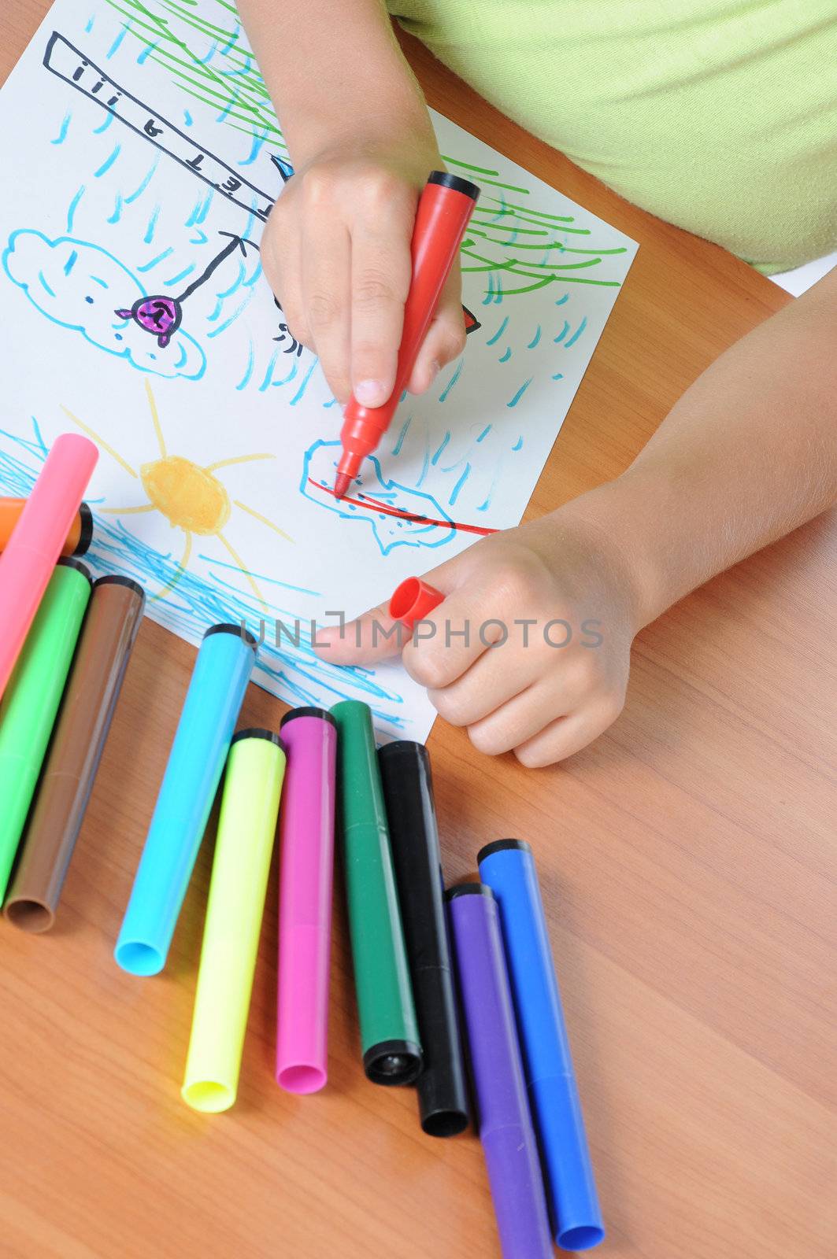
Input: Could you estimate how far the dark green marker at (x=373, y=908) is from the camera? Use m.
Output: Close to 0.57 m.
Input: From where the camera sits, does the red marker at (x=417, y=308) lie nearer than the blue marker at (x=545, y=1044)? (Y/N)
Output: N
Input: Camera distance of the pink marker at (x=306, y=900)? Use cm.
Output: The depth is 56 cm.
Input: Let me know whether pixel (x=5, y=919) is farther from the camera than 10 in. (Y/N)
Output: Y
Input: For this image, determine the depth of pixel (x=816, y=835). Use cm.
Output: Roughly 69 cm.
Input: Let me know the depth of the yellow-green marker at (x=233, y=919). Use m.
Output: Depth: 0.55 m.
